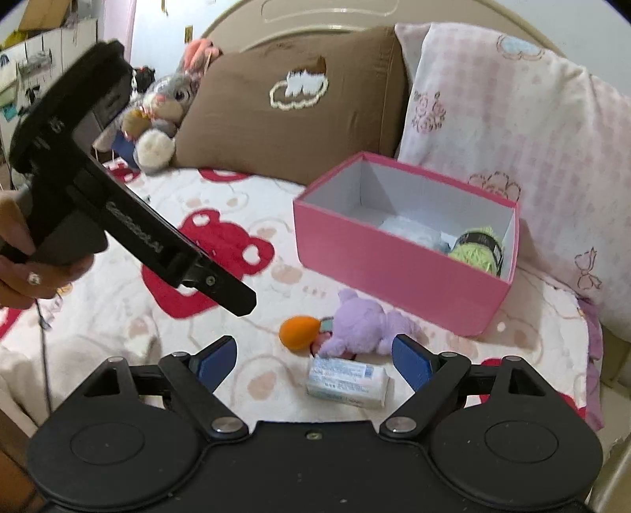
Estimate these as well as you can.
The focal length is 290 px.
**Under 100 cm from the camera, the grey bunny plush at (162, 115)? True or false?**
True.

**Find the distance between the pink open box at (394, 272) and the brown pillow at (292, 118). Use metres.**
0.379 m.

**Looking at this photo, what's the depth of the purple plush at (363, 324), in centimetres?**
30.5 cm.

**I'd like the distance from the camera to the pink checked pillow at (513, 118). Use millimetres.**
312 mm.

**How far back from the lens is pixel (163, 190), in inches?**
24.7 in.

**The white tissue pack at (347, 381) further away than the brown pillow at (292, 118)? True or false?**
False.

